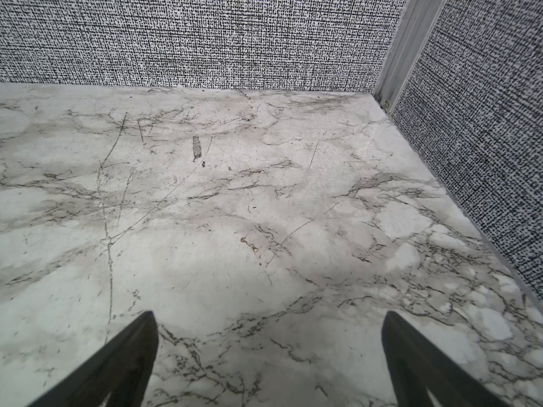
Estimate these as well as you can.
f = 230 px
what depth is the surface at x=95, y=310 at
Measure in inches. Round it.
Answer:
I'd estimate 6 in.
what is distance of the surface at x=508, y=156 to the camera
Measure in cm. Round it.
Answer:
The depth is 26 cm.
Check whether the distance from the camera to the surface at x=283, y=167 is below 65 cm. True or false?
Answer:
true
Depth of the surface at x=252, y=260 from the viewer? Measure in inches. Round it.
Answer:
Looks like 8 in.
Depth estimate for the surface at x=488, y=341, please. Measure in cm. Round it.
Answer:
The camera is 17 cm from the surface at x=488, y=341.
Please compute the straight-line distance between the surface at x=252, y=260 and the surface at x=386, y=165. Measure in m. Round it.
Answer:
Around 0.20 m.
